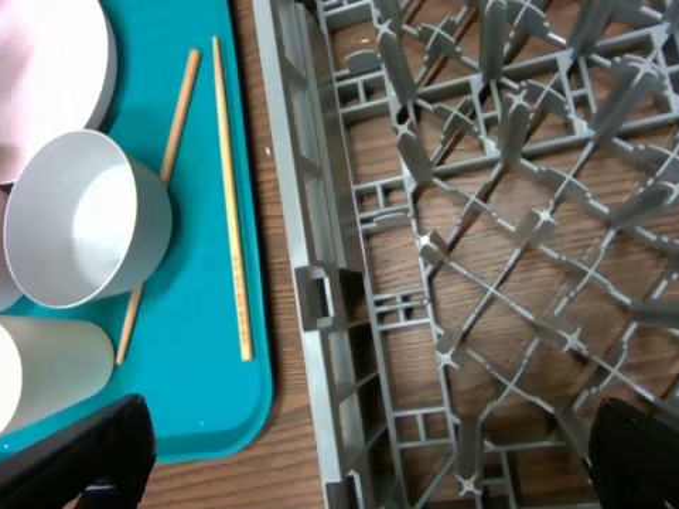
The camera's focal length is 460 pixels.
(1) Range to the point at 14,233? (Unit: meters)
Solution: 0.333
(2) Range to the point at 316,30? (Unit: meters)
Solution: 0.293
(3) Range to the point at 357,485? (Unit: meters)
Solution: 0.209
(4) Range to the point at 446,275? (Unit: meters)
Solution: 0.285
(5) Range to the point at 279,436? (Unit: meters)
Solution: 0.314
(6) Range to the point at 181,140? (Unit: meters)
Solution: 0.353
